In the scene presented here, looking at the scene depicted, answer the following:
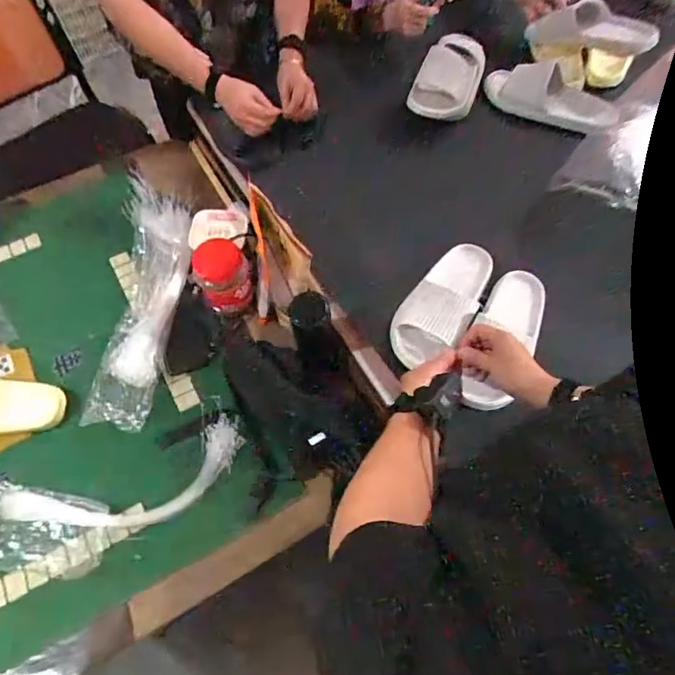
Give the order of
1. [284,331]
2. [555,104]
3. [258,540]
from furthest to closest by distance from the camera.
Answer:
[555,104] → [284,331] → [258,540]

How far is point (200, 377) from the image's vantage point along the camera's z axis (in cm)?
90.5

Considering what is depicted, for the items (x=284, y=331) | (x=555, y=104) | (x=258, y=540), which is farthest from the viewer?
(x=555, y=104)

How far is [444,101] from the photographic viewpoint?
106.7 cm

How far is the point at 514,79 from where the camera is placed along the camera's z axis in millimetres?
1100

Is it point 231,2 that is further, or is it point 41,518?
point 231,2

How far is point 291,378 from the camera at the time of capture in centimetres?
83.5

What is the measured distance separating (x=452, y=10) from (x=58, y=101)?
5.133 ft

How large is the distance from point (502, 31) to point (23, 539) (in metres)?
1.50

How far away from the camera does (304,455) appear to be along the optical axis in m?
0.82

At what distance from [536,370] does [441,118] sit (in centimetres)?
68.6

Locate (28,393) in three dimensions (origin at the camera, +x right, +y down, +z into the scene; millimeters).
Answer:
(-526, 95, 869)

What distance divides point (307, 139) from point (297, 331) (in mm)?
543

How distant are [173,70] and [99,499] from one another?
2.782ft

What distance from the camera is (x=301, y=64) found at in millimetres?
1054

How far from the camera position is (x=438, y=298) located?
80.6 centimetres

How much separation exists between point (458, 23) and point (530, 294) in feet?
2.94

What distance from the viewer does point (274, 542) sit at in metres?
0.78

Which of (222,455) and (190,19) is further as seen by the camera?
(190,19)

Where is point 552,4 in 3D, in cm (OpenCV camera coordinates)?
(54.3, -83.9, 128.8)

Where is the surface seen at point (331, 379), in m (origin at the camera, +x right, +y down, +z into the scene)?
(-0.009, 0.069, 0.836)

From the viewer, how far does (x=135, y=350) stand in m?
0.92

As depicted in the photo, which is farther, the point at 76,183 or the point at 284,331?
the point at 76,183
